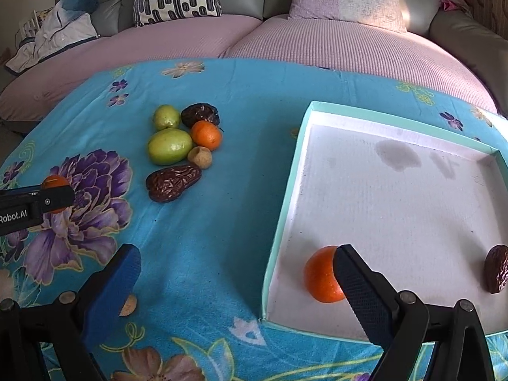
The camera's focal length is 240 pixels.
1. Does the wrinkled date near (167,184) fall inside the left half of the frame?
yes
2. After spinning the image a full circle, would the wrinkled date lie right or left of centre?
left
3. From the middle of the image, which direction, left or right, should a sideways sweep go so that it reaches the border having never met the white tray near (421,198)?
left
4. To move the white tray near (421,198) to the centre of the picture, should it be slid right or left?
left
